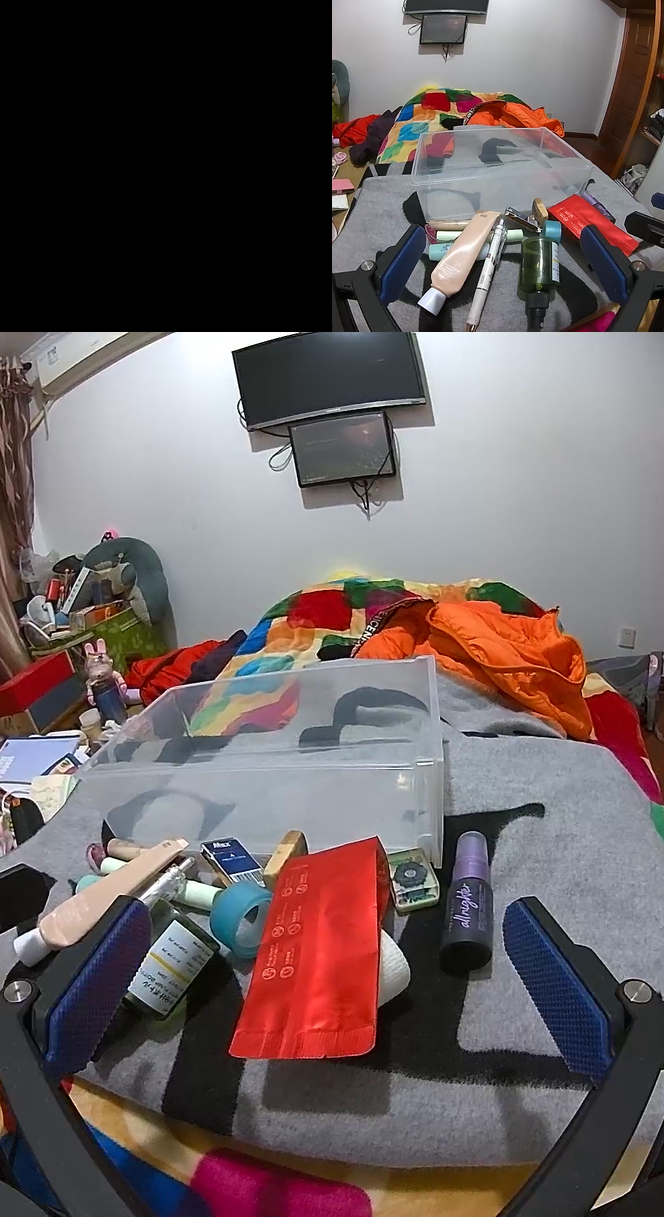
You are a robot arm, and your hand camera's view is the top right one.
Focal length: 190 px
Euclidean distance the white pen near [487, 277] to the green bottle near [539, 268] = 53 mm
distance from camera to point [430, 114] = 804 mm
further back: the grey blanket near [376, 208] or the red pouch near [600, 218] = the grey blanket
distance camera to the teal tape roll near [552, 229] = 202 mm
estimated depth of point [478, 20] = 1339 mm
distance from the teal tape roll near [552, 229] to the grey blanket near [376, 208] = 257 mm
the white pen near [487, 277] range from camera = 160 mm
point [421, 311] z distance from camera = 128 mm
